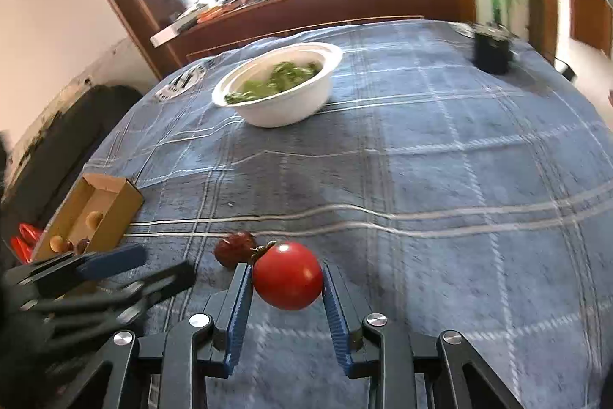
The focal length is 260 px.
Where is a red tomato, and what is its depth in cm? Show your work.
Pixel: (286, 274)
Endpoints: (265, 253), (312, 301)
Size in the image = √((312 − 265)² + (301 − 253)²) = 67 px
Physical size ≈ 3.0 cm
Depth = focal length × physical size / size in the image = 260 × 3.0 / 67 = 11.6 cm
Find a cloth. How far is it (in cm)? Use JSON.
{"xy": [455, 190], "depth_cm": 16.0}
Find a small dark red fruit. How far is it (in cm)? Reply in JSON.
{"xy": [232, 249], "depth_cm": 17.6}
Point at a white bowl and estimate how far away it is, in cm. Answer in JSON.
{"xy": [291, 106], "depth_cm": 24.1}
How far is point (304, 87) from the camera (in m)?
0.22
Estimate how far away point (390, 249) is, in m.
0.15
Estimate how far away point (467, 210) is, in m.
0.15
